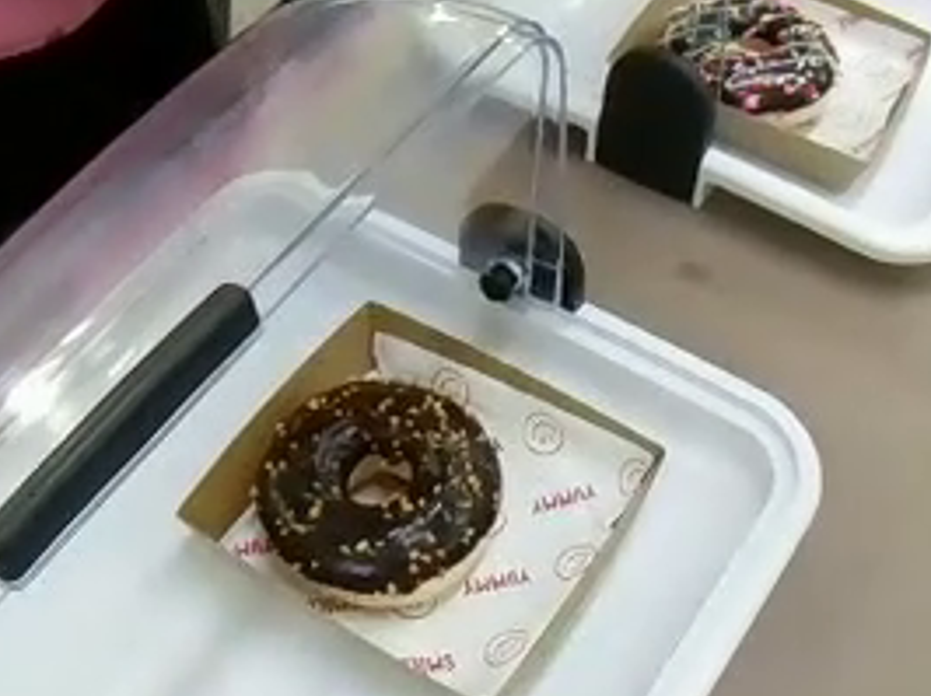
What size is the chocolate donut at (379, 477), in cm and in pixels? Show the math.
Physical size ≈ 9.1 cm
Opposite edges: (274, 440), (484, 545)
Apparent size = √((484 − 274)² + (545 − 440)²) = 235 px
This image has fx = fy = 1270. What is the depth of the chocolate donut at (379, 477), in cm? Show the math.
Distance from the camera = focal length × physical size / apparent size = 1270 × 9.1 / 235 = 49.2 cm
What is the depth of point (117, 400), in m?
0.298
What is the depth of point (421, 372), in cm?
51.5
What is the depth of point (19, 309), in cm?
34.3
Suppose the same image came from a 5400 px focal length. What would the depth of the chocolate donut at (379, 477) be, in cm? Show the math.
Distance from the camera = focal length × physical size / apparent size = 5400 × 9.1 / 235 = 209.1 cm
